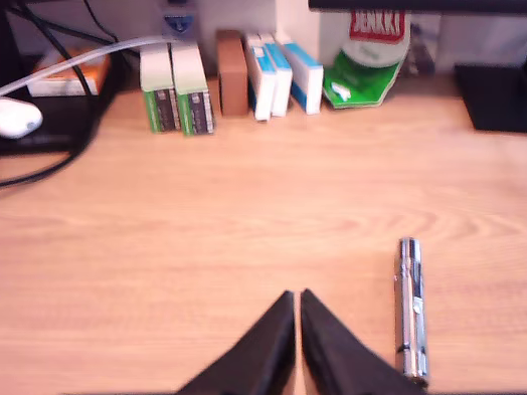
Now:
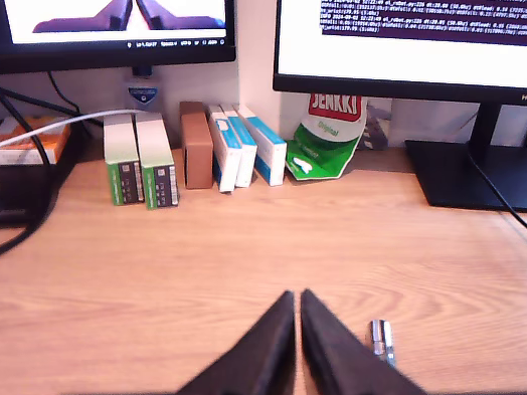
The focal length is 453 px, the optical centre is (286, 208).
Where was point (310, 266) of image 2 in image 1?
[342, 190]
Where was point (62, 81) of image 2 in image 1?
[100, 12]
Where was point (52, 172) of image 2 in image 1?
[94, 102]
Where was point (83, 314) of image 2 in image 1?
[123, 229]
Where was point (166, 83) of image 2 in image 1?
[202, 11]
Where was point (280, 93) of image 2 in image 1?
[318, 16]
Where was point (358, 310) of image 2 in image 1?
[389, 230]
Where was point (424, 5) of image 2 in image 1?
out of view
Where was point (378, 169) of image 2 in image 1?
[422, 96]
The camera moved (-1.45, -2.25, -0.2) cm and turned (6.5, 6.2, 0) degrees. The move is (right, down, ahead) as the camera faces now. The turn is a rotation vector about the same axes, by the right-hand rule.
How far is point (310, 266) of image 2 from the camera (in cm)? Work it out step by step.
Match in image 1: (342, 190)
Lens distortion: small
Corrected for the turn = (342, 190) rotated by (-6.5, -6.2, 0) degrees = (293, 241)
Shift in y = 241 - 266 = -25 px
Pixels from centre = 241 - 208 = 33 px
Depth = (focal length * move down - pixels from centre * move ahead) / shift = (453 * (-2.25) - 33 * (-0.2)) / (-25) = (-1019.25 - (-6.6)) / (-25) = -1012.65 / (-25) = 40.5 cm
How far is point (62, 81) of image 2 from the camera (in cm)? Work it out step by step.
Match in image 1: (100, 12)
Lens distortion: small
Corrected for the turn = (100, 12) rotated by (-6.5, -6.2, 0) degrees = (49, 62)
Shift in y = 62 - 81 = -19 px
Pixels from centre = 62 - 208 = -146 px
Depth = (focal length * move down - pixels from centre * move ahead) / shift = (453 * (-2.25) - (-146) * (-0.2)) / (-19) = (-1019.25 - 29.2) / (-19) = -1048.45 / (-19) = 55.2 cm
